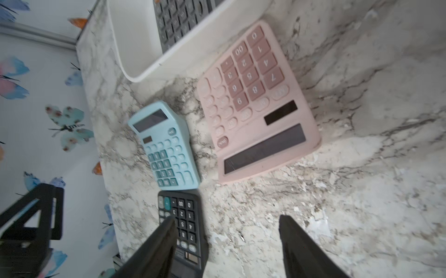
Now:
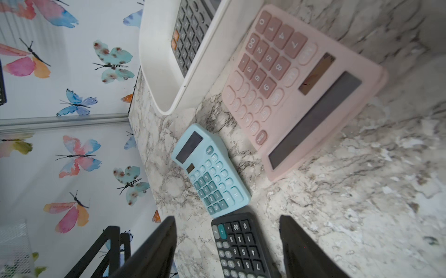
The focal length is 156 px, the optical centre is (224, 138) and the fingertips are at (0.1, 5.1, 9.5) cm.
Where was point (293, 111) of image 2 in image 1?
[254, 133]
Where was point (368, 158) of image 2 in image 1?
[293, 185]
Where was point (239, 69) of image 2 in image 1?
[221, 68]
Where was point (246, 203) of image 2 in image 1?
[195, 187]
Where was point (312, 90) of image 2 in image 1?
[273, 124]
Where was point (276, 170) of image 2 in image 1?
[227, 176]
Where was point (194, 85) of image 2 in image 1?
[170, 64]
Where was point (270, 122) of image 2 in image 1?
[234, 132]
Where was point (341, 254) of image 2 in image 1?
[255, 240]
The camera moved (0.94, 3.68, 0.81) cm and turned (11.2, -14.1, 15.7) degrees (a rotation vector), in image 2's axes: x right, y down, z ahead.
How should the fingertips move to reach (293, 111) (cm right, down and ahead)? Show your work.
Match in image 1: (254, 133)
Lens distortion: small
With the camera's turn undone = (254, 133) rotated by (-11.2, 14.1, -15.7) degrees = (298, 150)
Parallax in y = 150 − 111 = 39 px
Pixels from centre = 150 − 138 = 12 px
Depth = (focal length × move down − pixels from centre × move ahead) ÷ parallax = (156 × 3.68 − 12 × 0.81) ÷ 39 = (574.08 − 9.72) ÷ 39 = 564.36 ÷ 39 = 14.5 cm
Right of the camera ≈ 6.5 cm
Down from the camera ≈ -2.3 cm
From the fingertips = (right, down, depth) − fingertips = (6.5, -2.3, 14.5) − (0.1, 5.1, 9.5) = (6.4, -7.4, 5.0) cm
If I closed now, would that point be between the fingertips? no
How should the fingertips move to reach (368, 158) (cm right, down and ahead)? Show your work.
Match in image 1: (293, 185)
Lens distortion: small, but non-square pixels can throw off triangulation
Estimated depth ≈ 13.6 cm
Right of the camera = (x − centre x) × depth ÷ focal length = (368 − 224) × 13.6 ÷ 156 = 12.6 cm
Down from the camera = (y − centre y) × depth ÷ focal length = (158 − 138) × 13.6 ÷ 156 = 1.7 cm
From the fingertips = (right, down, depth) − fingertips = (12.6, 1.7, 13.6) − (0.1, 5.1, 9.5) = (12.5, -3.4, 4.1) cm
If I closed now, would that point be between the fingertips? no
